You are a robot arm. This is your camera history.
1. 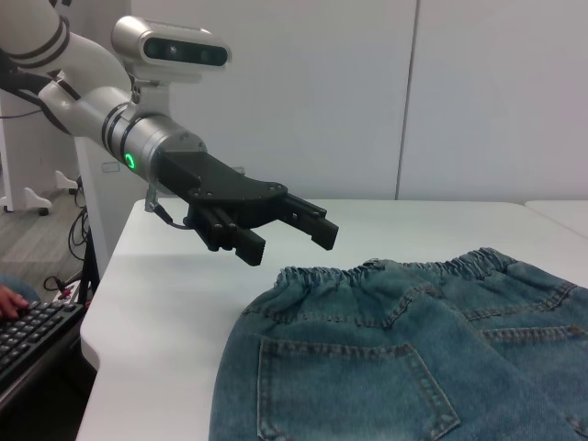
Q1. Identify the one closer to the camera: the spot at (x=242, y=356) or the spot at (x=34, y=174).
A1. The spot at (x=242, y=356).

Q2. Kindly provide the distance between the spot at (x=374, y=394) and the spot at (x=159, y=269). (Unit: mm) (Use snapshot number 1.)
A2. Roughly 282 mm.

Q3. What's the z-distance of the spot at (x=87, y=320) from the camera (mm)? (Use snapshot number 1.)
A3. Roughly 467 mm.

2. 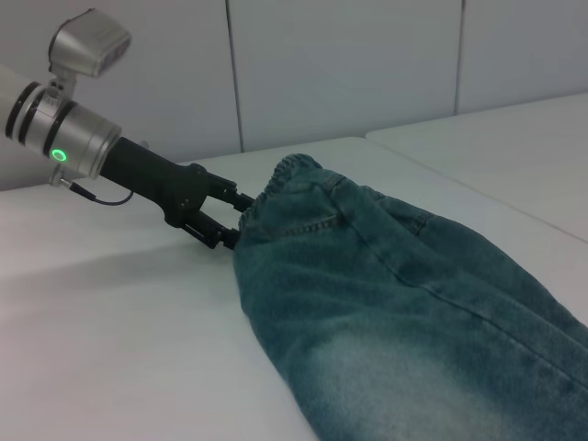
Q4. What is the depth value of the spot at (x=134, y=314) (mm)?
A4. Roughly 456 mm.

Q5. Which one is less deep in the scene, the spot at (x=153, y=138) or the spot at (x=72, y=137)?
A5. The spot at (x=72, y=137).

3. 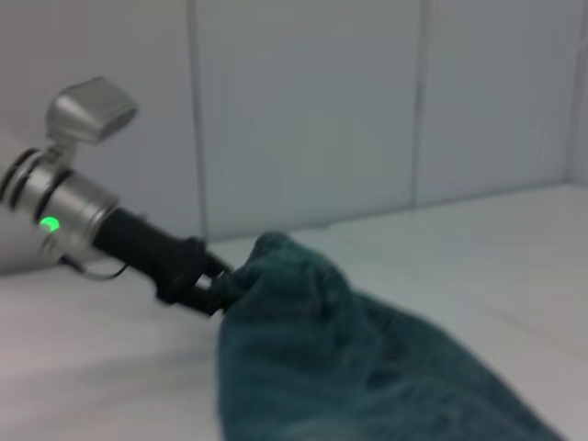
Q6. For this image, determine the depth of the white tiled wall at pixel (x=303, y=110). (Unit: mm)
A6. Roughly 881 mm.

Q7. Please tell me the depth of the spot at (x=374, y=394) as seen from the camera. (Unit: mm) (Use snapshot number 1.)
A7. Roughly 379 mm.

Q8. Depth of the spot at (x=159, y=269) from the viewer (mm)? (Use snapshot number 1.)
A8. Roughly 571 mm.

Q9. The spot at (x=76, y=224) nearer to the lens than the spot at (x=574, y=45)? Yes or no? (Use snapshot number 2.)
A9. Yes.

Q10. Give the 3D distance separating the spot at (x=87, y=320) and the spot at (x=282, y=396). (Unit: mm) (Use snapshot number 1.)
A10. Roughly 194 mm.

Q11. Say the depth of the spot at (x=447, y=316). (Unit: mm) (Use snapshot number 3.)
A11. Roughly 588 mm.

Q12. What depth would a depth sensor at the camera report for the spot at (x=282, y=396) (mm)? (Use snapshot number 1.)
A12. Roughly 370 mm.

